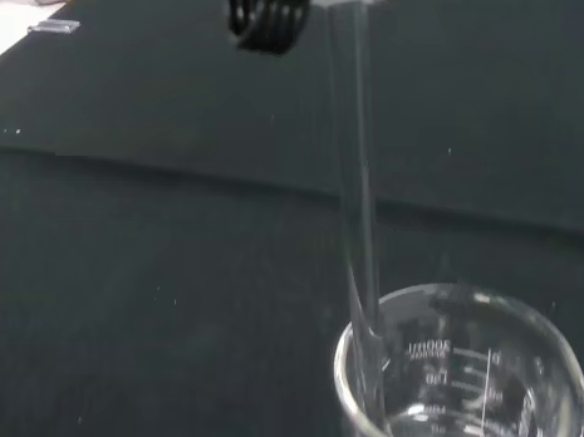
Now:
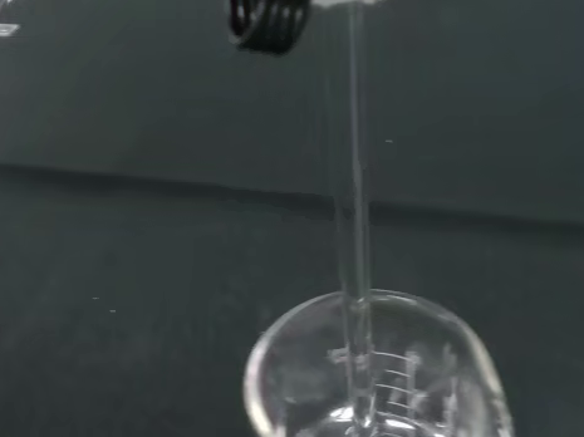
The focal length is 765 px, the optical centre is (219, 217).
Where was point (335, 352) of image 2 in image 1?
[415, 346]
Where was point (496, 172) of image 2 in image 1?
[560, 187]
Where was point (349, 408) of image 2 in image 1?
[422, 405]
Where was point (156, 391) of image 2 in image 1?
[218, 380]
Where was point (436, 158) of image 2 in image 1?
[499, 170]
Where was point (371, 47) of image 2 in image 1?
[432, 58]
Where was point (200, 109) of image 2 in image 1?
[260, 112]
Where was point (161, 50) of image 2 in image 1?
[221, 53]
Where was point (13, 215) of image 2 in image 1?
[76, 204]
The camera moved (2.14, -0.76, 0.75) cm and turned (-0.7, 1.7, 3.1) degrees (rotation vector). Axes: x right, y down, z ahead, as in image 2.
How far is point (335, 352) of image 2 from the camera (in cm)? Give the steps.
Match in image 1: (415, 346)
Lens distortion: small
Corrected for the turn = (415, 346) rotated by (0.7, -1.7, -3.1) degrees = (397, 325)
Shift in x = 397 - 335 = 62 px
Pixels from centre = 397 - 219 = 178 px
Depth = (focal length · move right - pixels from centre · move ahead) / shift = (765 · 2.14 - 178 · 0.75) / 62 = (1637.1 - 133.5) / 62 = 1503.6 / 62 = 24.3 cm
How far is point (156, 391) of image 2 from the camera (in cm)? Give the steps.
Match in image 1: (218, 380)
Lens distortion: small
Corrected for the turn = (218, 380) rotated by (0.7, -1.7, -3.1) degrees = (204, 371)
Shift in x = 204 - 156 = 48 px
Pixels from centre = 204 - 219 = -15 px
Depth = (focal length · move right - pixels from centre · move ahead) / shift = (765 · 2.14 - (-15) · 0.75) / 48 = (1637.1 - (-11.25)) / 48 = 1648.35 / 48 = 34.3 cm
